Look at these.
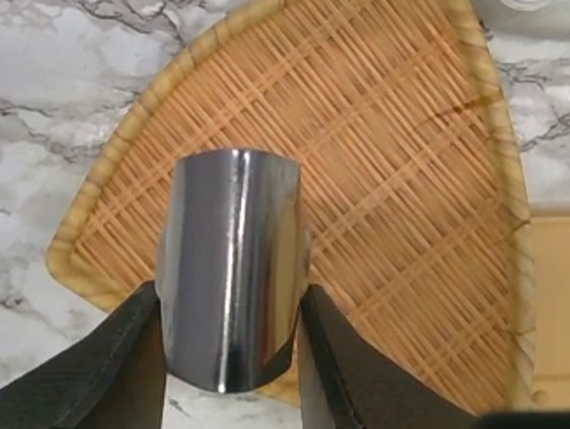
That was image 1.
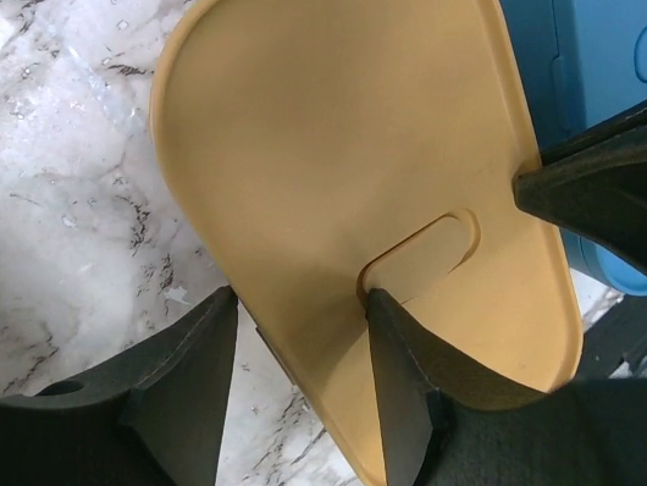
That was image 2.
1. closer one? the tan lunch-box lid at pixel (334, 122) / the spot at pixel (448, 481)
The spot at pixel (448, 481).
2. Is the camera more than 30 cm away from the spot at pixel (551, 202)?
No.
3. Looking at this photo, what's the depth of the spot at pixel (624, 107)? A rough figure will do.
16 cm.
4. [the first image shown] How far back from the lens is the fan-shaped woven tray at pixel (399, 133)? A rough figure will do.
34 cm.
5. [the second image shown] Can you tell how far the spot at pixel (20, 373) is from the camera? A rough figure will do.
17 cm.
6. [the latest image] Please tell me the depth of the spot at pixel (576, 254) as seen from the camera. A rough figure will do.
19 cm.
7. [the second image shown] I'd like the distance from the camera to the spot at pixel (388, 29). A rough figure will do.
12 cm.
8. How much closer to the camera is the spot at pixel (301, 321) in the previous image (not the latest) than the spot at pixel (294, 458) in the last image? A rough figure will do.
8 cm.
